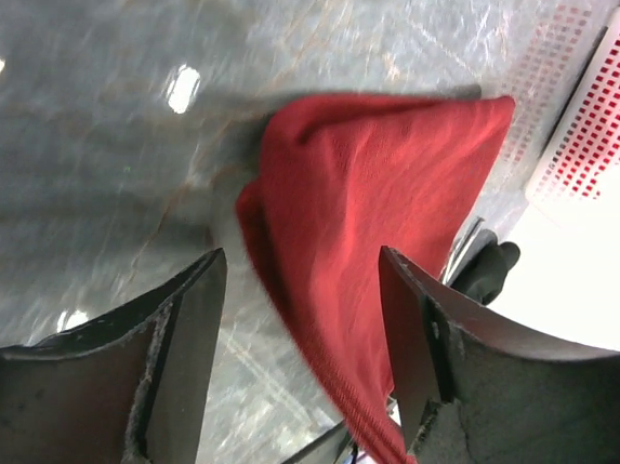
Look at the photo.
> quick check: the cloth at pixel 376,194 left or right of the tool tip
Right.
